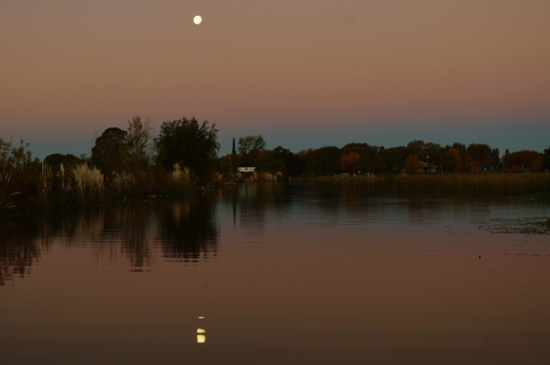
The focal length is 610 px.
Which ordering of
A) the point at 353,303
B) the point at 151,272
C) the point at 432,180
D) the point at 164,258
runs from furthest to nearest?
1. the point at 432,180
2. the point at 164,258
3. the point at 151,272
4. the point at 353,303

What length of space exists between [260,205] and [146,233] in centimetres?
1363

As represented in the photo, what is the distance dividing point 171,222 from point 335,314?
12719mm

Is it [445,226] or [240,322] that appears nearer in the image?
[240,322]

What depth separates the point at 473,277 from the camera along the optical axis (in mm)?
8680

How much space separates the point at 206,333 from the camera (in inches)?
220

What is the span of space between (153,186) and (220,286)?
29860mm

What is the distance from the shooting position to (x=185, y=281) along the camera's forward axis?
8.21 m

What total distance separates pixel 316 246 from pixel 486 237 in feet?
13.7

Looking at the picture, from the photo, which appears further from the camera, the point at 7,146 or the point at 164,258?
the point at 7,146

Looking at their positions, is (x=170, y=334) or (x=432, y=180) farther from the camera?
(x=432, y=180)

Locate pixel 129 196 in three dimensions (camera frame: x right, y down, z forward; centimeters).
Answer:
(-784, 78, 3274)

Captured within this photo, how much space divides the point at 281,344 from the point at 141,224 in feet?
42.6

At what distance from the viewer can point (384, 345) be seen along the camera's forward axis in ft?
17.3

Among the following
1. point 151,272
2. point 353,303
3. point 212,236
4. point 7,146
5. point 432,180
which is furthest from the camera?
point 432,180

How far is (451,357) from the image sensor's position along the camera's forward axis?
4.97 m

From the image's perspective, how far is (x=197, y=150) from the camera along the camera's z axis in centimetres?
4910

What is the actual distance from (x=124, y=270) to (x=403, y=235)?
24.3 ft

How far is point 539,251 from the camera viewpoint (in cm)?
1126

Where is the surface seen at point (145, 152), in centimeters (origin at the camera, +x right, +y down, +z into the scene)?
(-832, -194, 3901)

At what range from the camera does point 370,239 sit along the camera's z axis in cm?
1364

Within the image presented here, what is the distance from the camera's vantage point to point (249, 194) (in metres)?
43.1

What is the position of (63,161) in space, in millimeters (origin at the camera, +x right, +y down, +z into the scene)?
(-11081, -1122, 31610)
